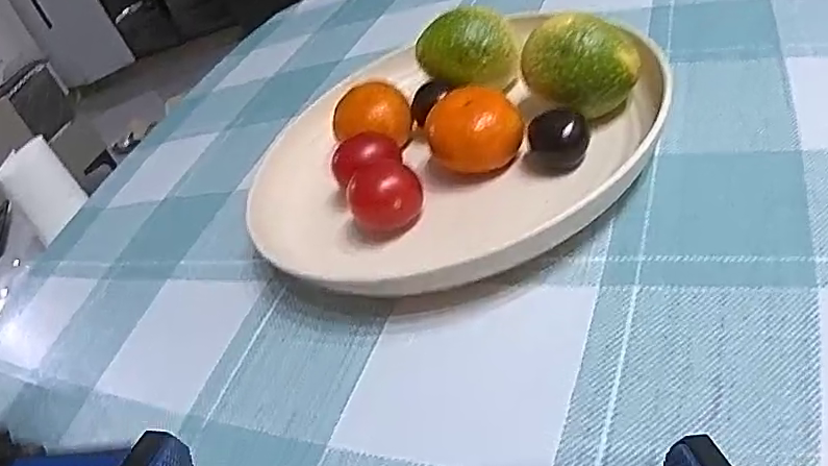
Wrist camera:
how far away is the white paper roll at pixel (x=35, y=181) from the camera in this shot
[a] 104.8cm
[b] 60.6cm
b
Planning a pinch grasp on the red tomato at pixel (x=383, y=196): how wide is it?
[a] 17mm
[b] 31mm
b
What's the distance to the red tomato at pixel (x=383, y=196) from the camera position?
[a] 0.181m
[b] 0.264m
b
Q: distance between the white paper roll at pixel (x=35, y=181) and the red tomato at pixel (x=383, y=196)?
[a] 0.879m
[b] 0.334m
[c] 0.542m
c
